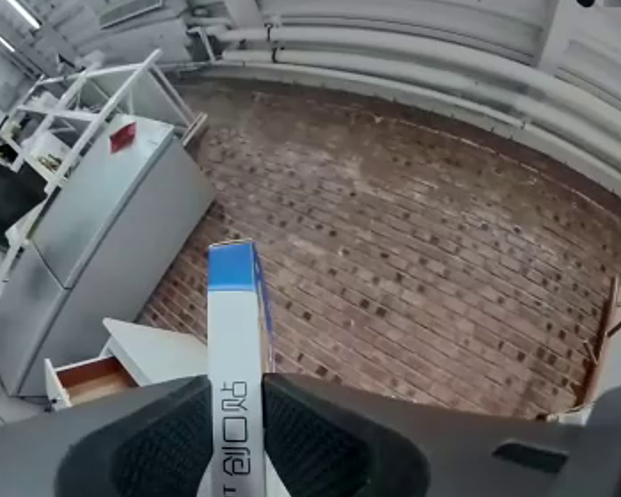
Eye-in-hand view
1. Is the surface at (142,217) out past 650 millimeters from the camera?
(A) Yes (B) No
(A) Yes
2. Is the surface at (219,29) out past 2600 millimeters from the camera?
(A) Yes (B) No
(B) No
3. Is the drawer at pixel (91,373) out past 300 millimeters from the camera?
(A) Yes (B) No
(A) Yes
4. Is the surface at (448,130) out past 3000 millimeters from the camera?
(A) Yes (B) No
(B) No
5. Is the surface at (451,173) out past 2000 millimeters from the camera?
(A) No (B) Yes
(A) No
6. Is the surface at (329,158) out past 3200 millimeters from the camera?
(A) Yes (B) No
(B) No
